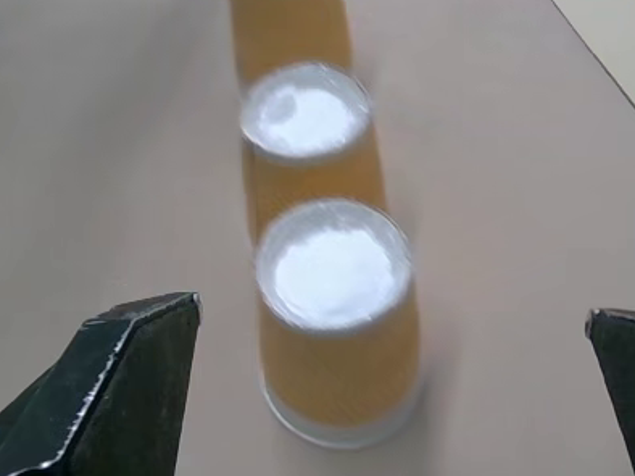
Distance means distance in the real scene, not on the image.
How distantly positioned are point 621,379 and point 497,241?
8.95 inches

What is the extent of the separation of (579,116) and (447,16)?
11.6 centimetres

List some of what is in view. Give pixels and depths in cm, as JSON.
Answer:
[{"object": "table", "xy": [86, 92], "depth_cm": 39.9}]

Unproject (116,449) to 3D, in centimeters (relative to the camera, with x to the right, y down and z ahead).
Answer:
(-2.1, 2.2, 6.7)

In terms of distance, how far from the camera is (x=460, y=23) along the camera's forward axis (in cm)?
41.7

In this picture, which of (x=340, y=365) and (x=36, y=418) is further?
(x=340, y=365)

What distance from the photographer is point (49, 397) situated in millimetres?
66

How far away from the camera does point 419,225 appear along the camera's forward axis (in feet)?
1.052

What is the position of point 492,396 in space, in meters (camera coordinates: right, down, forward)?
(0.074, 0.066, 0.262)

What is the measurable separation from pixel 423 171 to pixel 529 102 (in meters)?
0.084

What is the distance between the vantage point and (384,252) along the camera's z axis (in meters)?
0.203

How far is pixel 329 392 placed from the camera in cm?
21.5

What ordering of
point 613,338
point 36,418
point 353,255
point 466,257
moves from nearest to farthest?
point 36,418 → point 613,338 → point 353,255 → point 466,257

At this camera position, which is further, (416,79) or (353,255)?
(416,79)

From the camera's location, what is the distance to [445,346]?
0.278 m

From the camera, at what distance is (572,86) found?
1.232ft

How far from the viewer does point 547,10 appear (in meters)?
0.419

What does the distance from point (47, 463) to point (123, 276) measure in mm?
265
